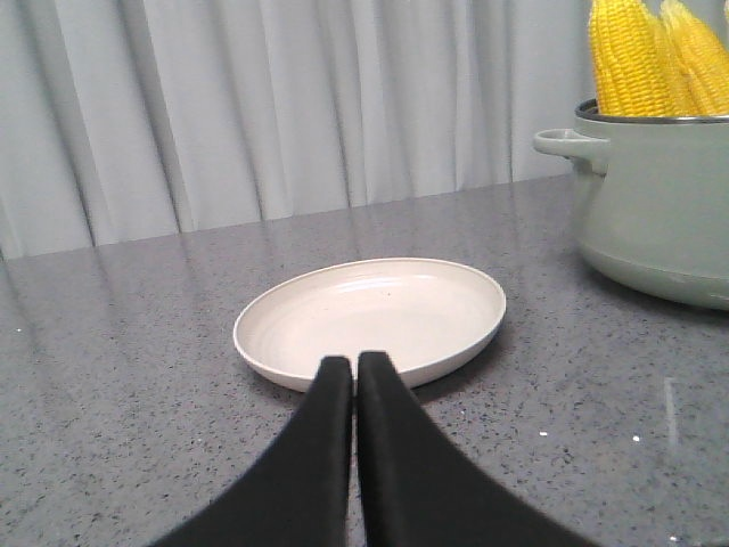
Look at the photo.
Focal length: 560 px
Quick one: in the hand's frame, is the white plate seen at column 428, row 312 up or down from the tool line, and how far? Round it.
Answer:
Move 13 cm down.
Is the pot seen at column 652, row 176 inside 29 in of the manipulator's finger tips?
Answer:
yep
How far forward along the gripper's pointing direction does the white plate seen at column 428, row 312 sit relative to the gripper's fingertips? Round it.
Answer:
29 cm in the pointing direction.
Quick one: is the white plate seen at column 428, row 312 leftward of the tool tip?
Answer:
nope
